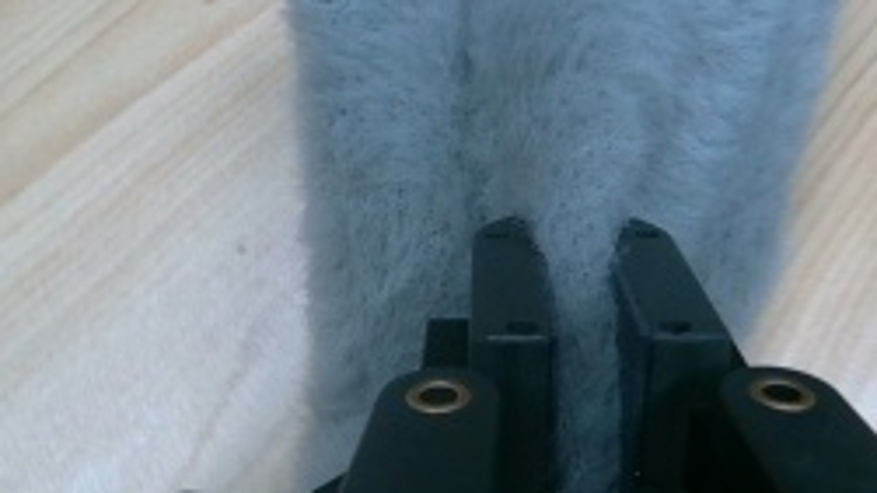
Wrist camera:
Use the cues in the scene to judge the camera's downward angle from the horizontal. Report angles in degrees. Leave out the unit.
68

